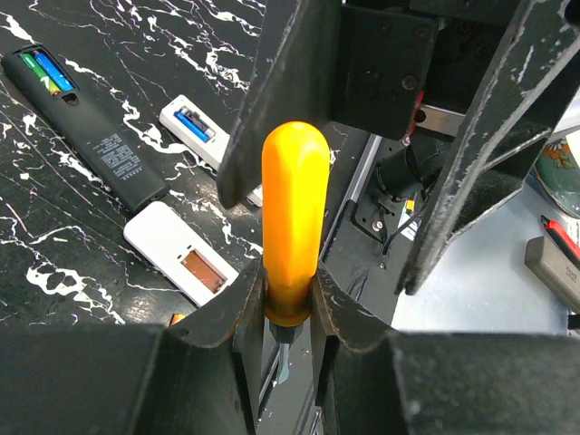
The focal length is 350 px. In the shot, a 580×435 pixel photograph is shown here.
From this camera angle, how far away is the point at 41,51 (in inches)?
12.96

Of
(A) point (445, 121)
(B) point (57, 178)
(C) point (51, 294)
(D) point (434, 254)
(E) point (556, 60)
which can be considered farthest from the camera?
(B) point (57, 178)

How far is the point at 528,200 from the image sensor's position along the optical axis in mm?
711

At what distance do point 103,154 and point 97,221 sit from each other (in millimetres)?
64

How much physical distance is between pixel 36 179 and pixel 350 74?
300 millimetres

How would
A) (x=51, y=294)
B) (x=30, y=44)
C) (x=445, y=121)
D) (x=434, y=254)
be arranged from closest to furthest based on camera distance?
(x=434, y=254) → (x=445, y=121) → (x=51, y=294) → (x=30, y=44)

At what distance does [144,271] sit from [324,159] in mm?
291

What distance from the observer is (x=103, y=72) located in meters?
0.372

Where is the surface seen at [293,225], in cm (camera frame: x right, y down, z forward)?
(0.1, 0.1, 9.8)

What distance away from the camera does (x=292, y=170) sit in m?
0.087

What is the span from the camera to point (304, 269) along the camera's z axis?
0.113 meters

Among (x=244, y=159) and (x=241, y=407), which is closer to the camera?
(x=241, y=407)

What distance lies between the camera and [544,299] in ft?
2.071

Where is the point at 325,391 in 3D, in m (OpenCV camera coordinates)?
(0.008, 0.038, 0.077)

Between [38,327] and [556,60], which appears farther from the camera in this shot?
[556,60]

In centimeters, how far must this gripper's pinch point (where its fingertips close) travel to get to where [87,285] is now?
24.0

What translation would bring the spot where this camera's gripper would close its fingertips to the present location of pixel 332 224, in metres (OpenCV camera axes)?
(0.056, -0.015, 0.318)

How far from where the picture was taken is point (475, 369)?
0.105 feet

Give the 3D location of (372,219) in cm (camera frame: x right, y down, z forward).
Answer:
(10.9, -0.1, 47.7)

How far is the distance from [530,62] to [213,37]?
0.447 m

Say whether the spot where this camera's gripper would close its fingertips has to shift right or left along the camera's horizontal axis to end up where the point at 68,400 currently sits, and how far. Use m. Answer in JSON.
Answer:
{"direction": "left", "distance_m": 0.017}

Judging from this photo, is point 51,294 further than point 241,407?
Yes

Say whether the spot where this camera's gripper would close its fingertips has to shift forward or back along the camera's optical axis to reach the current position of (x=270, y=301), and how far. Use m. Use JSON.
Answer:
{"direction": "back", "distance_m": 0.027}

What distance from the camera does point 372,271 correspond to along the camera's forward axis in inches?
18.08

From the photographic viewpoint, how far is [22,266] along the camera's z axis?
0.289 metres

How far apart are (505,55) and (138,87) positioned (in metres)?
0.384
